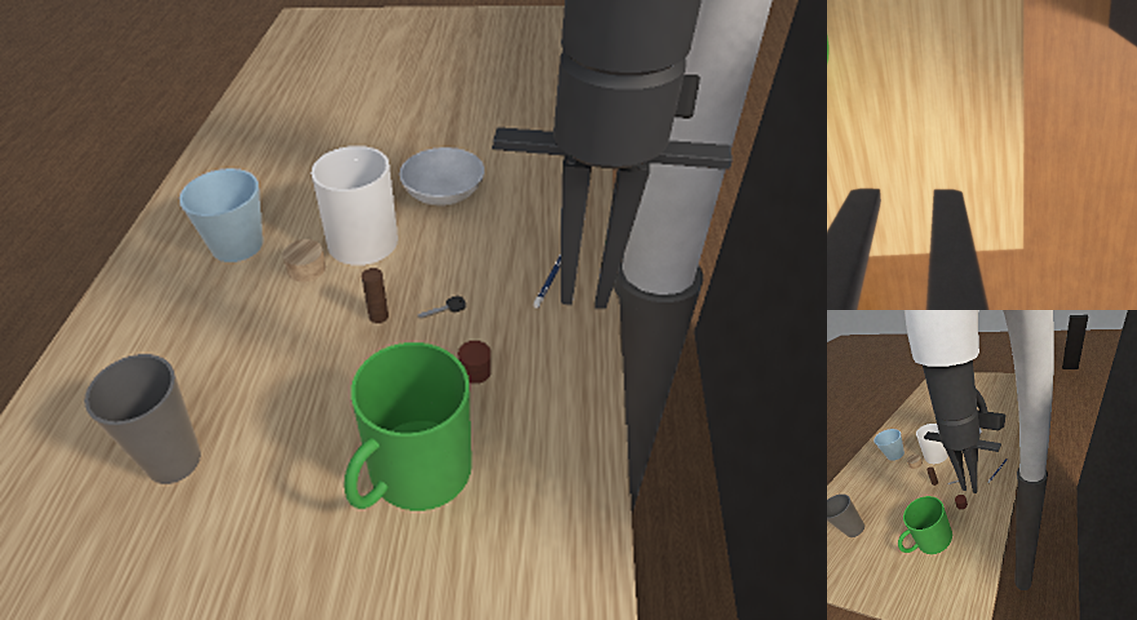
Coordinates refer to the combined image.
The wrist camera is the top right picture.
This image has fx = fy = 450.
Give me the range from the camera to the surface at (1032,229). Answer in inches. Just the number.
56.4
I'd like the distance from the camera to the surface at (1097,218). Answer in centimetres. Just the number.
142.6
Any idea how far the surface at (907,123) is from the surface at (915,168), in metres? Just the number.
0.038
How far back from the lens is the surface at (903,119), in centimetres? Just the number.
32.8
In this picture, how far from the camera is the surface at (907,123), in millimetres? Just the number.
329
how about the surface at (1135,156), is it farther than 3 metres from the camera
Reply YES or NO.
NO
